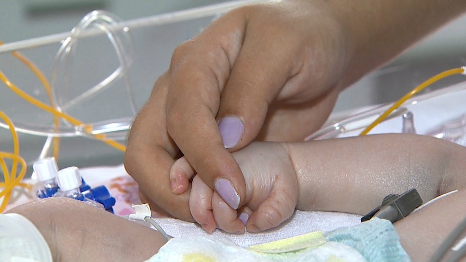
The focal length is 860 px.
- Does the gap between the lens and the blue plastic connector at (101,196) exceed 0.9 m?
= no
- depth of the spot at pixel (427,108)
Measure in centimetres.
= 47.9
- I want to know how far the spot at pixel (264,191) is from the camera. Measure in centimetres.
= 35.4
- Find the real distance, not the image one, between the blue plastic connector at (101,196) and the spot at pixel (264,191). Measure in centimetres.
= 8.1
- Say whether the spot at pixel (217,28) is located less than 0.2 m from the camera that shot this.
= no
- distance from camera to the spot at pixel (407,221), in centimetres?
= 31.2
